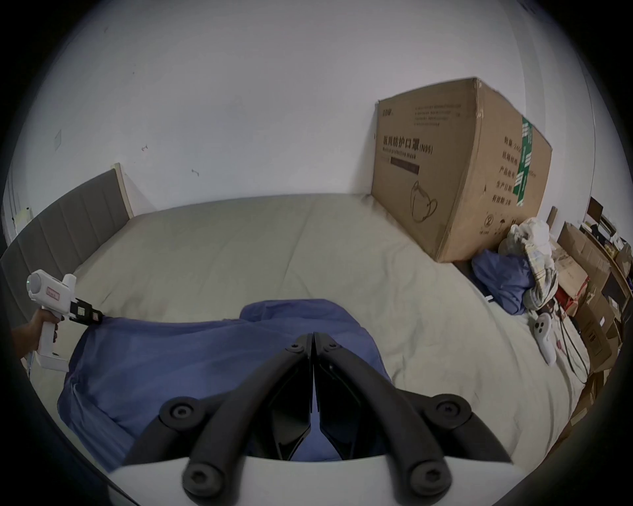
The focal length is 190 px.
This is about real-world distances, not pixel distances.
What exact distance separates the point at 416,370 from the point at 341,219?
518mm

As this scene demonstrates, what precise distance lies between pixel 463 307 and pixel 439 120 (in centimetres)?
47.6

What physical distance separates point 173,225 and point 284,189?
554mm

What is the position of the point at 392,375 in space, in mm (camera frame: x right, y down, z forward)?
(110, 177, 221)

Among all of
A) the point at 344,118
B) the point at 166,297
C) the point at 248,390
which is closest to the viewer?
the point at 248,390

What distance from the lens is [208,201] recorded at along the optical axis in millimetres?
850

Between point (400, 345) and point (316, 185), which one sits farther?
point (316, 185)

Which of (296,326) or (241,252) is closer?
(296,326)

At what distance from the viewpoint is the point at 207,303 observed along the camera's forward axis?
1.065ft

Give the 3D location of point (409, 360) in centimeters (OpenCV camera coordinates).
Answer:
(14.3, 16.6, 23.7)

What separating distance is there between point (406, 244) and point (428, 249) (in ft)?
0.228

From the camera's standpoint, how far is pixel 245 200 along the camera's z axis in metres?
0.826

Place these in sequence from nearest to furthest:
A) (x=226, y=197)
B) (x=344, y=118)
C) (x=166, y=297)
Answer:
(x=166, y=297) → (x=344, y=118) → (x=226, y=197)

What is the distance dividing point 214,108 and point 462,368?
1214 mm

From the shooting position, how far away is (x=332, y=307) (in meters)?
0.310

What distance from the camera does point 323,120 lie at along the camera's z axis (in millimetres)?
728

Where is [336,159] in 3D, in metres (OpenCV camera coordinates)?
(0.098, -0.463, 0.843)

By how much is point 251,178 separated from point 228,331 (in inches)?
31.61

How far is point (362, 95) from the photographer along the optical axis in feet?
2.162

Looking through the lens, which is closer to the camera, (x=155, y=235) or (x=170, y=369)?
(x=170, y=369)

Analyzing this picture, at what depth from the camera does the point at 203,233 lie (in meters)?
0.566

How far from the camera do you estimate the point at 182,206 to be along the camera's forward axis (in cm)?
82.8

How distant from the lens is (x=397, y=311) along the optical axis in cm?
31.9
